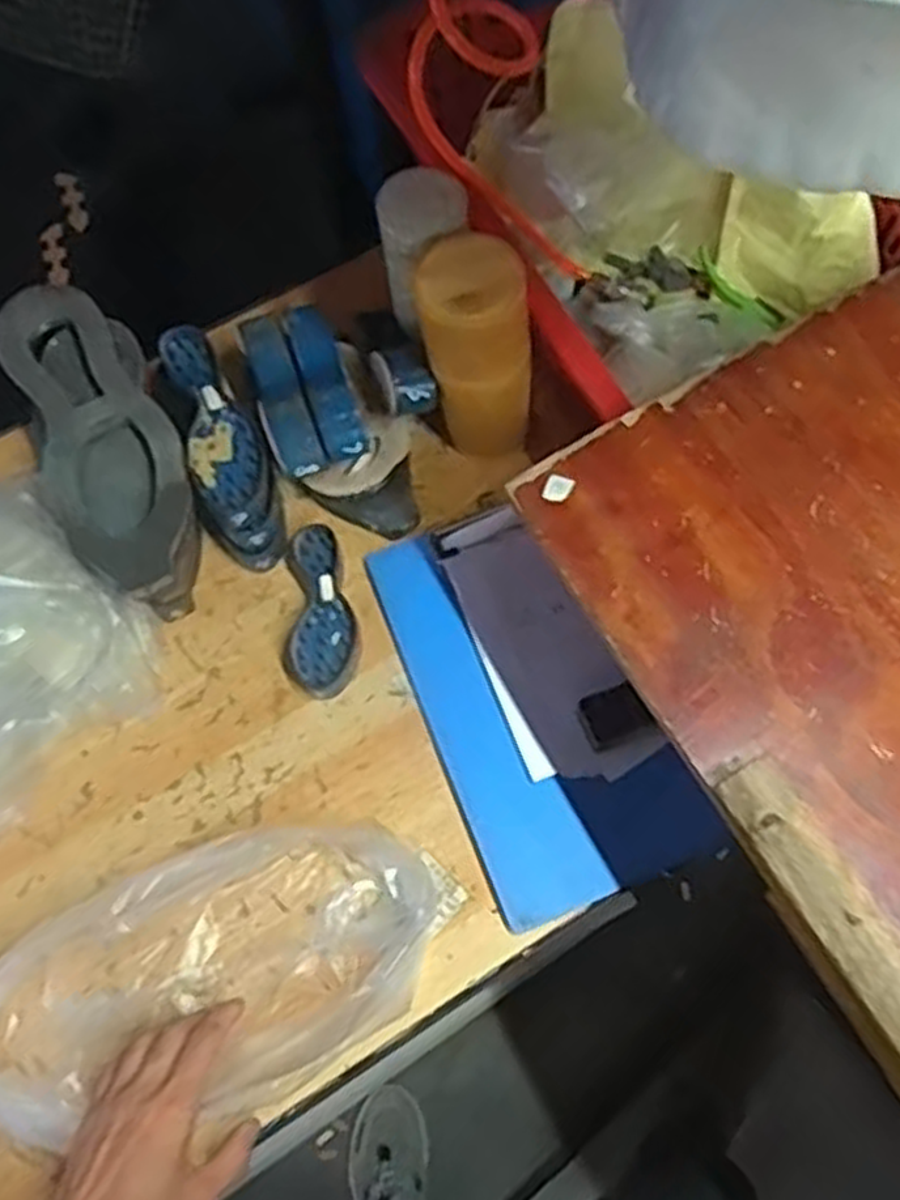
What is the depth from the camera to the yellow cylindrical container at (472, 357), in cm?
71.8
